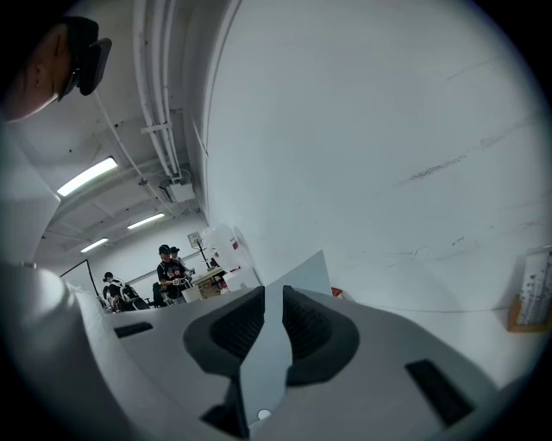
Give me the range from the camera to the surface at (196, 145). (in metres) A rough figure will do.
1.84 m
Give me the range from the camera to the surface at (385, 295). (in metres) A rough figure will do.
0.25 m
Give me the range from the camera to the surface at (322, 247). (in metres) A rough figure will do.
0.40 m
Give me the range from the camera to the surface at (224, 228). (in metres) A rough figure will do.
1.15 m
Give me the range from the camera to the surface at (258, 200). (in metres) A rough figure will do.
0.64 m
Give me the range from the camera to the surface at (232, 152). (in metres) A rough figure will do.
0.70 m
